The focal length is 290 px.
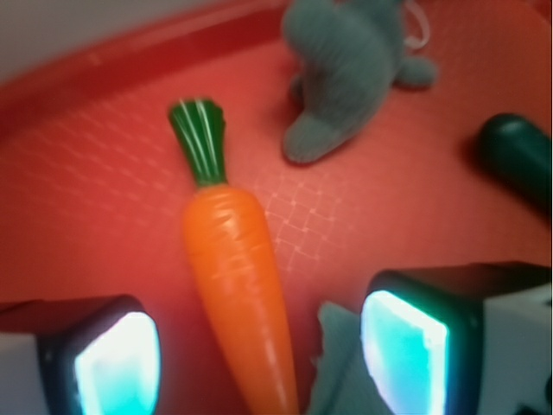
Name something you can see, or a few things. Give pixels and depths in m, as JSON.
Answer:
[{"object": "carrot", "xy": [233, 285], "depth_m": 0.092}, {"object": "grey plush toy", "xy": [349, 65], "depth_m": 0.090}]

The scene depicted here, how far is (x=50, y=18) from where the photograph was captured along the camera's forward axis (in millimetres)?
136

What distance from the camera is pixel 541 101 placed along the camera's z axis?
0.444ft

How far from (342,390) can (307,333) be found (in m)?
0.024

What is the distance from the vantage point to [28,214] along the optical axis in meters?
0.119

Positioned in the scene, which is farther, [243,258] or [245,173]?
[245,173]

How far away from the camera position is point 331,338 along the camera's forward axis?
108mm

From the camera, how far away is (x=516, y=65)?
13.9 cm

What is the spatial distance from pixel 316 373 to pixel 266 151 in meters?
0.092

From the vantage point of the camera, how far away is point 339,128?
0.355 ft

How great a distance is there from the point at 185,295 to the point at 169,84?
95 millimetres

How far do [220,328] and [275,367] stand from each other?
2.1 cm

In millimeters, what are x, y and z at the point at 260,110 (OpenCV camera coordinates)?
(-1, -46, 128)

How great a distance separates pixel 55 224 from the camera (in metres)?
0.118

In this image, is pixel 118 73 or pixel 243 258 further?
pixel 118 73

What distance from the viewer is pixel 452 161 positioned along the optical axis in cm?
12.7

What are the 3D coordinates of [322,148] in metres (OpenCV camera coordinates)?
(0.024, -0.025, 0.114)
